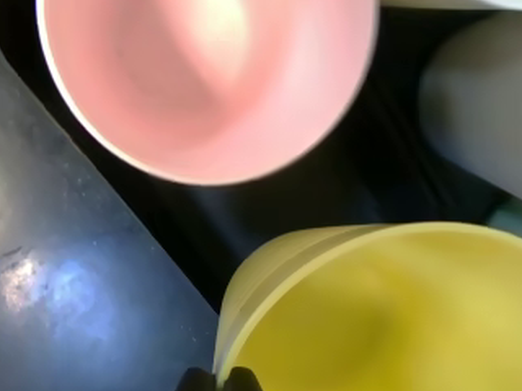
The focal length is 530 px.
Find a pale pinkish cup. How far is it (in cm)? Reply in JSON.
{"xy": [209, 38], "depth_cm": 19.3}
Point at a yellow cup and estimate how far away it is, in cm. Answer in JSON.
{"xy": [423, 336], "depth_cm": 15.4}
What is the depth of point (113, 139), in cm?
12.0
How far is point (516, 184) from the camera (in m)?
0.164
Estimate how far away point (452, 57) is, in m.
0.193
